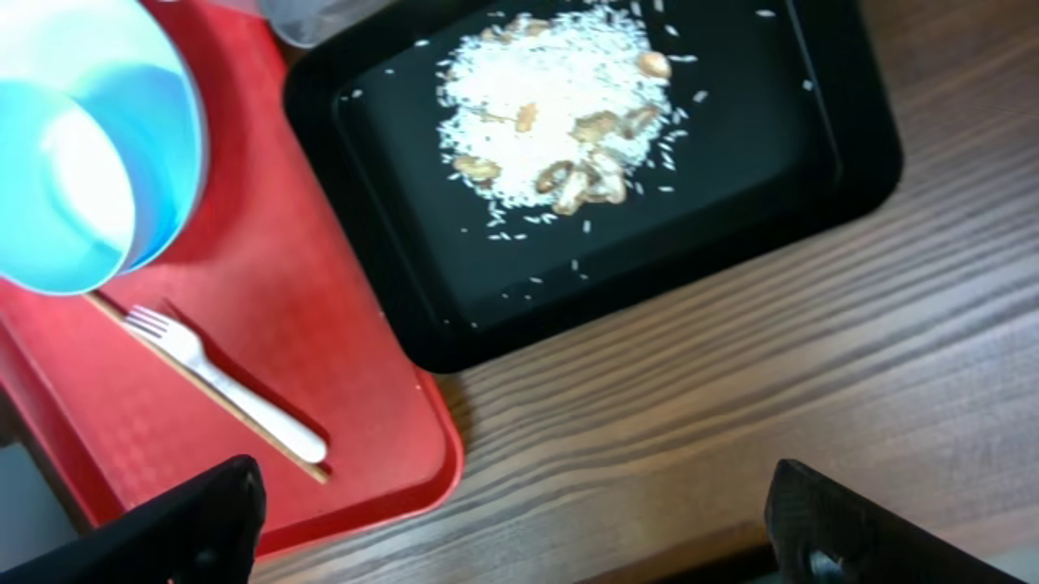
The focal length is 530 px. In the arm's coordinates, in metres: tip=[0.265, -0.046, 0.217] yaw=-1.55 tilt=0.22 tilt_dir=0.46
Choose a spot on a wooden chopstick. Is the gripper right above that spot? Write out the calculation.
Wooden chopstick: at (224, 403)
Spot straight below the gripper: (553, 264)
Offset right in the picture ≈ -0.222 m
Offset up in the picture ≈ -0.101 m
Picture right, in the arm's axes = (cos(yaw), sin(yaw)) = (cos(-1.55), sin(-1.55)) = (0.021, -1.000)
Picture up, in the arm's axes = (-sin(yaw), cos(yaw)) = (1.000, 0.021)
Move = offset right * picture right + offset up * picture up = -0.222 * (0.021, -1.000) + (-0.101) * (1.000, 0.021) = (-0.106, 0.220) m
New position = tip + move = (0.265, -0.046) + (-0.106, 0.220) = (0.159, 0.174) m
Length of the move = sqrt((-0.106)^2 + 0.220^2) = 0.244 m
Lined up (within 0.02 m)? 0.244 >= 0.02, so no
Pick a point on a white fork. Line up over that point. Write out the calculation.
White fork: at (146, 323)
Spot straight below the gripper: (553, 264)
Offset right in the picture ≈ -0.273 m
Offset up in the picture ≈ -0.046 m
Picture right, in the arm's axes = (cos(yaw), sin(yaw)) = (cos(-1.55), sin(-1.55)) = (0.021, -1.000)
Picture up, in the arm's axes = (-sin(yaw), cos(yaw)) = (1.000, 0.021)
Move = offset right * picture right + offset up * picture up = -0.273 * (0.021, -1.000) + (-0.046) * (1.000, 0.021) = (-0.052, 0.272) m
New position = tip + move = (0.265, -0.046) + (-0.052, 0.272) = (0.213, 0.226) m
Length of the move = sqrt((-0.052)^2 + 0.272^2) = 0.277 m
Lined up before moving (within 0.02 m)? 0.277 >= 0.02, so no
